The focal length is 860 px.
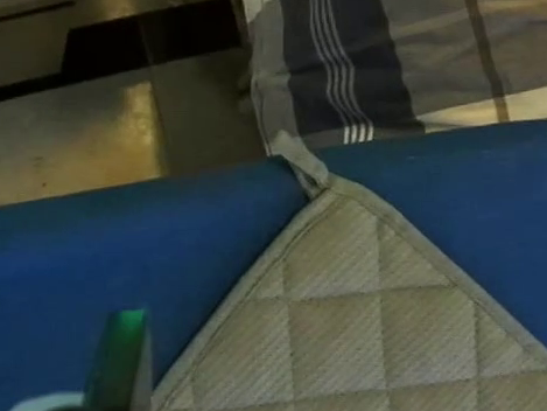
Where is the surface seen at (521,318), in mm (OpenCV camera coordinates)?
(141, 65, 496)

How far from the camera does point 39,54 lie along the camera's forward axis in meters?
0.850

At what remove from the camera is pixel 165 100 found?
1.301 m

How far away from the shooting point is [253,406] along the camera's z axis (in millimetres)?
450

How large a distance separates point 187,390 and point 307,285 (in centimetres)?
8.4

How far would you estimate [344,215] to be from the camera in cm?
46.4

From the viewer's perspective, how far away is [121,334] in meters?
0.144

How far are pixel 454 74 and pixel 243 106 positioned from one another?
2.016ft

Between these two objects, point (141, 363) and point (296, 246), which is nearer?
point (141, 363)

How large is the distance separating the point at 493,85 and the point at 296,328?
1.203 feet

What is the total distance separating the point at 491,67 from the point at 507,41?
2.4 centimetres

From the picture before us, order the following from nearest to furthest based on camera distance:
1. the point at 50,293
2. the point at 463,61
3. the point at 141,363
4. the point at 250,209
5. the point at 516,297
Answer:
1. the point at 141,363
2. the point at 50,293
3. the point at 250,209
4. the point at 516,297
5. the point at 463,61

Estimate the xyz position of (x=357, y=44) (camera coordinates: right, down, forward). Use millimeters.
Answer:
(77, -148, 803)

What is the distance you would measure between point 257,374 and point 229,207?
0.294ft

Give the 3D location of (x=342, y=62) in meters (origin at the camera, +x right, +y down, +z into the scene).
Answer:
(0.065, -0.136, 0.826)

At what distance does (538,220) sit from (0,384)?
12.26 inches

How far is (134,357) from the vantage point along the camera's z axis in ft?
0.446

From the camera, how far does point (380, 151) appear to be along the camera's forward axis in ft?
1.594

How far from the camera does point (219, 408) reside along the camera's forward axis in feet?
1.461

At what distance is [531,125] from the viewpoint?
20.29 inches

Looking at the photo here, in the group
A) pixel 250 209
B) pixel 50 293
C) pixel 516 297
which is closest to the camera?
pixel 50 293

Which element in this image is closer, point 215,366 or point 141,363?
point 141,363

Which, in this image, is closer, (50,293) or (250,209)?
(50,293)
